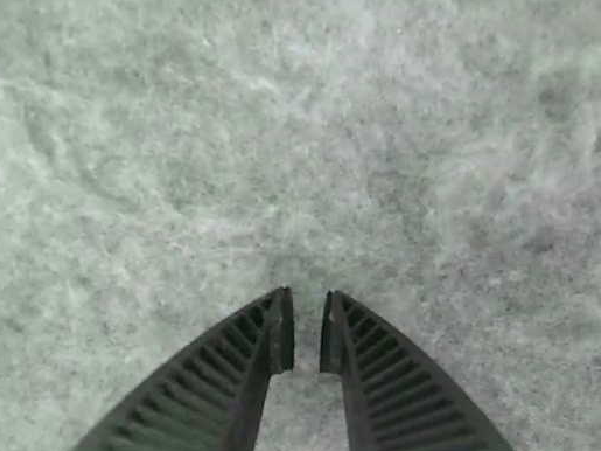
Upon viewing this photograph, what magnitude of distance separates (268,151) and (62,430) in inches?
3.22

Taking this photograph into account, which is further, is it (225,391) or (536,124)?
(536,124)

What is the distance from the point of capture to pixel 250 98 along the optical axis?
126 millimetres

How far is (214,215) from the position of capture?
12.7cm

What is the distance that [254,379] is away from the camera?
3.93 inches

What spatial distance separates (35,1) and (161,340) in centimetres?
8.3

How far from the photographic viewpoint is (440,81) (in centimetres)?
12.9

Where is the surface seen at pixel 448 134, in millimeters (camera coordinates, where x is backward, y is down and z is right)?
(-129, -22, 37)

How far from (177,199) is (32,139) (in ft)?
0.114

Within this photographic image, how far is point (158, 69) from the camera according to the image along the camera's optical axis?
0.124m

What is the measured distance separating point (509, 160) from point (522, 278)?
30 mm

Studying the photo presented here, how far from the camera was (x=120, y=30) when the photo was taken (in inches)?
4.83

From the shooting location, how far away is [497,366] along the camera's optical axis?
135 millimetres

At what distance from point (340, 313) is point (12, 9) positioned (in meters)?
0.100

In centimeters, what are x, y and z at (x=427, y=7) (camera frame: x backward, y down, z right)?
(-12.7, -5.3, 3.1)

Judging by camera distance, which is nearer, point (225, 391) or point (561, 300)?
point (225, 391)

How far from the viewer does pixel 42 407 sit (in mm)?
127

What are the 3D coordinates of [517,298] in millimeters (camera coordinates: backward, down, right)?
(-134, 19, 55)

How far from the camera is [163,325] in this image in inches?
5.02

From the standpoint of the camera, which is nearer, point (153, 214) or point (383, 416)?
point (383, 416)

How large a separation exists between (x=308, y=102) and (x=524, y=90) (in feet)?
0.176
